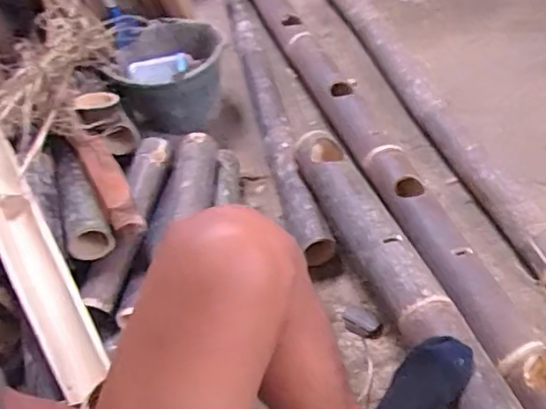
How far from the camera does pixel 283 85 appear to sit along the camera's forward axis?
4.676 ft

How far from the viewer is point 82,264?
96.4 centimetres

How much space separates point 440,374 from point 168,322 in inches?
15.67

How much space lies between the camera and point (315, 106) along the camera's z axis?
4.414 feet

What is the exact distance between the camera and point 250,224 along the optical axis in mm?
449

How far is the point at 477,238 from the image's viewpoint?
1.003 meters

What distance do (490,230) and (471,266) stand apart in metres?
0.175

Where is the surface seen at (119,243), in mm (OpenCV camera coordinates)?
(-242, 66, 951)

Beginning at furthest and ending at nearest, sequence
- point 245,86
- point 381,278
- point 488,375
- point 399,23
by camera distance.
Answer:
1. point 399,23
2. point 245,86
3. point 381,278
4. point 488,375

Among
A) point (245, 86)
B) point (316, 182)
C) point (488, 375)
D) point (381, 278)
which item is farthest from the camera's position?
point (245, 86)

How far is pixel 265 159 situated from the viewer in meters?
1.267

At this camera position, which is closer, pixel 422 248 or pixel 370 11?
pixel 422 248

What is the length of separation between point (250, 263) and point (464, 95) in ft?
3.516

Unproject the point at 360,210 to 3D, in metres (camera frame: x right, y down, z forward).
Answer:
(0.140, 0.010, 0.893)

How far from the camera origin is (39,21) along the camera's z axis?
49.89 inches

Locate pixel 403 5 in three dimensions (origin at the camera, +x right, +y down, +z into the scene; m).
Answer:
(0.375, -0.562, 1.629)

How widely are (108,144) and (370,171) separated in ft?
1.694

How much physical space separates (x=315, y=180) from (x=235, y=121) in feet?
1.257

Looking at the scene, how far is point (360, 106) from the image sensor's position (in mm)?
1181

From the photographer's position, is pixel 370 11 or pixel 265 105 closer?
pixel 265 105

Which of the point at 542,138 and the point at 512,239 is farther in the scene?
the point at 542,138

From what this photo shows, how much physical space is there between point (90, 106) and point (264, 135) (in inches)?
13.60

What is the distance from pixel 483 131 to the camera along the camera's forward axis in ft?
4.046
